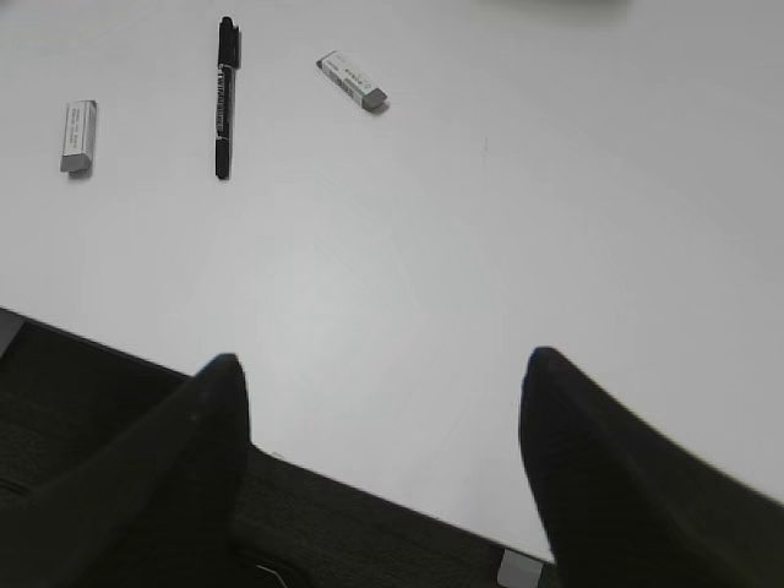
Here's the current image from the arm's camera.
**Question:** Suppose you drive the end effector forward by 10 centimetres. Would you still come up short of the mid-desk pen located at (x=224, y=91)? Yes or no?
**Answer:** Yes.

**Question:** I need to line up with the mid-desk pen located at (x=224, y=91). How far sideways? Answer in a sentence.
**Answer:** The TCP must translate sideways to align with the mid-desk pen located at (x=224, y=91), by 10.7 centimetres to the left.

